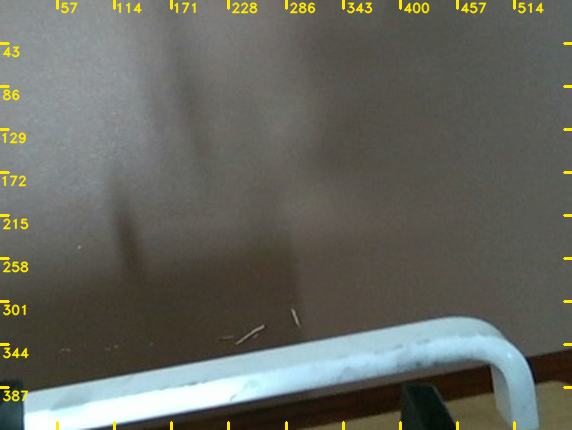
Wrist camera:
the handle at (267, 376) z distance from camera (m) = 0.17
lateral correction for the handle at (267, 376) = right
